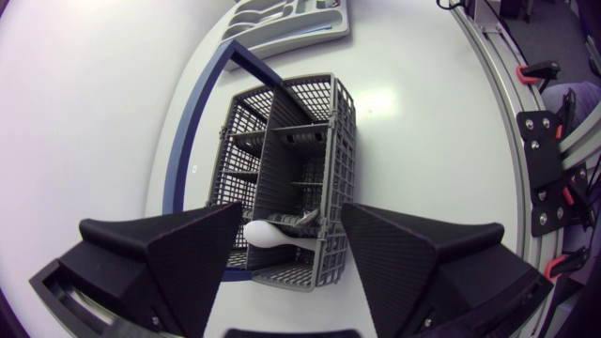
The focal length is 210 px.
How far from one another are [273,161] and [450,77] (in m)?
0.301

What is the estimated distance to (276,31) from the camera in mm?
457

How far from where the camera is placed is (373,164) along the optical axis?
279 millimetres

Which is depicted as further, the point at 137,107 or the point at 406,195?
the point at 137,107

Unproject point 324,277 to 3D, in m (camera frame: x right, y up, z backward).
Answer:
(0.030, -0.114, -0.170)

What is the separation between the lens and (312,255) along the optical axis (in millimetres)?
269

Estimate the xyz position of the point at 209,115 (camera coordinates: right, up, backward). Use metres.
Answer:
(-0.208, 0.095, -0.508)

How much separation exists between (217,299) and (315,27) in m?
0.612

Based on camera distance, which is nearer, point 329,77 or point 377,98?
point 329,77

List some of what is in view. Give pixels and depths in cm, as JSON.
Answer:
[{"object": "white spoon", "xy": [270, 235], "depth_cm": 20.0}, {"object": "basket", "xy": [282, 141], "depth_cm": 25.3}]

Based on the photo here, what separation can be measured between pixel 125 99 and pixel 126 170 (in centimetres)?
23.5

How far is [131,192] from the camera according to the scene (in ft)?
1.748

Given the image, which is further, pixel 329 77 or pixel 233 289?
pixel 233 289

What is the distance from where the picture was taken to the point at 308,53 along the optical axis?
41.0 cm

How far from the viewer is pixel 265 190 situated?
8.80 inches

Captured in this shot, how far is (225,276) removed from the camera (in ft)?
0.508

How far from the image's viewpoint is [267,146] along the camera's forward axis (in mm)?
230

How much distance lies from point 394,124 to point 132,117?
2.401ft
